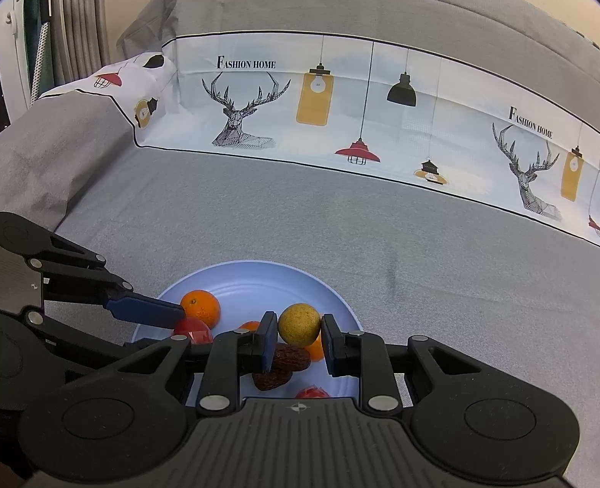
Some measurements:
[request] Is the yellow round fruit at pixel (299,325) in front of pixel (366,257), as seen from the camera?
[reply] yes
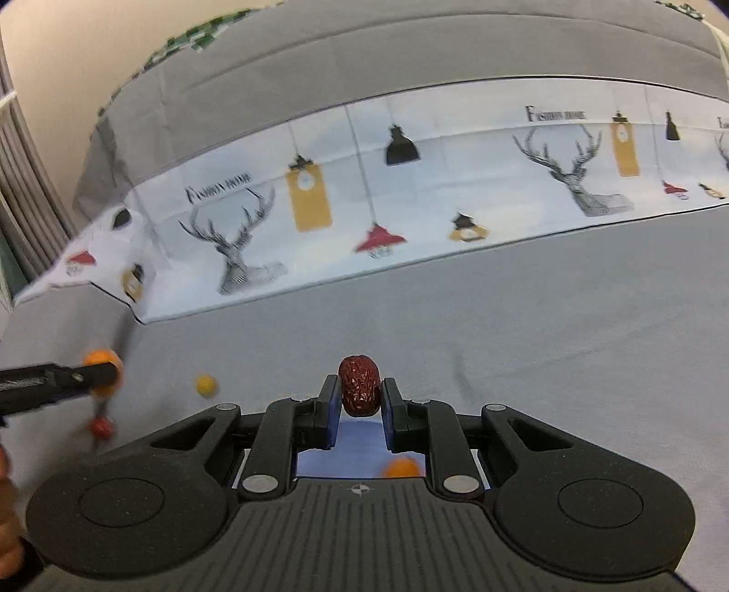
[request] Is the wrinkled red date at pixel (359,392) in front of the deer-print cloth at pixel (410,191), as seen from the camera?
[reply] yes
